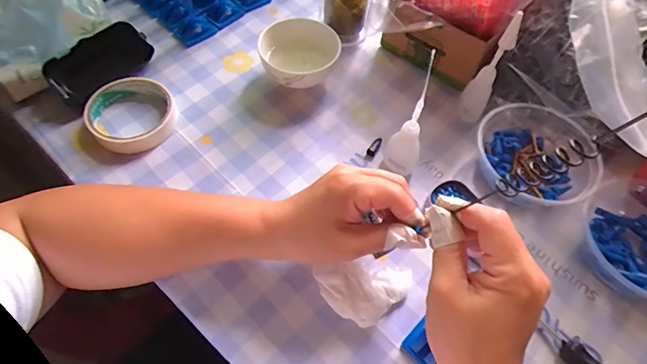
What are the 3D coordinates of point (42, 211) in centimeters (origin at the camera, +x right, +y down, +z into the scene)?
(-21.7, 2.3, 31.9)

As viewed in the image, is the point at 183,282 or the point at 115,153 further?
the point at 115,153

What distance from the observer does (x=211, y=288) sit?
13.92 inches

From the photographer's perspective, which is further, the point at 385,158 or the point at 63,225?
the point at 385,158

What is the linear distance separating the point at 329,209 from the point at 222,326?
139mm

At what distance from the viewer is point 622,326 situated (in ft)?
1.157

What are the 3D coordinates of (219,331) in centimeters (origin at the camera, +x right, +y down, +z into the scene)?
(-8.5, 12.3, 33.8)

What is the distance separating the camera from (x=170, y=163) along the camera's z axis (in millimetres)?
415

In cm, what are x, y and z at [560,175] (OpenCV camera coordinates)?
(23.6, -0.7, 41.1)

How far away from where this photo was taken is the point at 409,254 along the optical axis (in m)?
0.383

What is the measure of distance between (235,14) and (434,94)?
0.268 meters

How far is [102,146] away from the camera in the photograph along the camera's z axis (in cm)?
42.2

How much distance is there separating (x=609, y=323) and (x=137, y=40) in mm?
544

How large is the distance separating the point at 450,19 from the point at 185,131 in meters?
0.303

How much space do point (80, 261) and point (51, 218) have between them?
41 millimetres

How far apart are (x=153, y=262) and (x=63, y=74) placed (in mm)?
264

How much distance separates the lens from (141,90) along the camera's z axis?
45.4cm

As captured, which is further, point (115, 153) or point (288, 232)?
point (115, 153)

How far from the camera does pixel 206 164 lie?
415mm

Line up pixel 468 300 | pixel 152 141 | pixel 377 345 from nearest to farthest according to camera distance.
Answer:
pixel 468 300, pixel 377 345, pixel 152 141

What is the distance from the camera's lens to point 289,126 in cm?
44.5

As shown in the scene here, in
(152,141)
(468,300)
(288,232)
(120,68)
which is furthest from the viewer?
(120,68)

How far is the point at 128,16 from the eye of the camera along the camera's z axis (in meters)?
0.525
